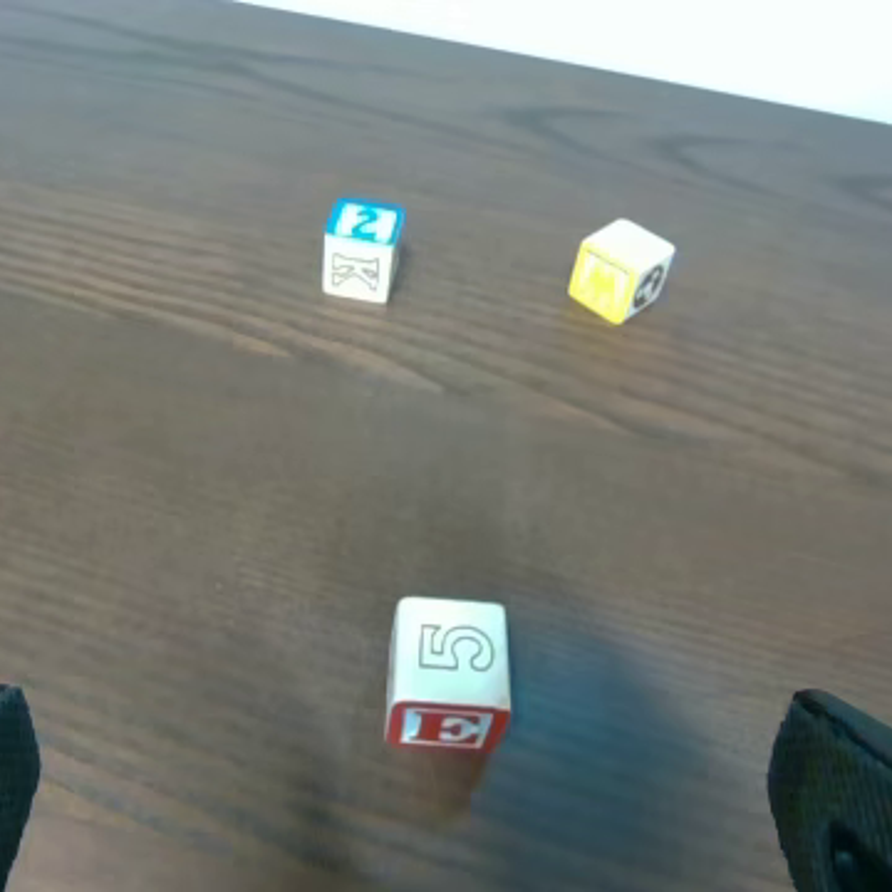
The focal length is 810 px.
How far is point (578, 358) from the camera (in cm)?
33.9
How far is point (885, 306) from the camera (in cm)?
38.8
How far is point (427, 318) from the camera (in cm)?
34.7
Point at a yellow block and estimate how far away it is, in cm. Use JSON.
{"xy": [603, 283], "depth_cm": 35.0}
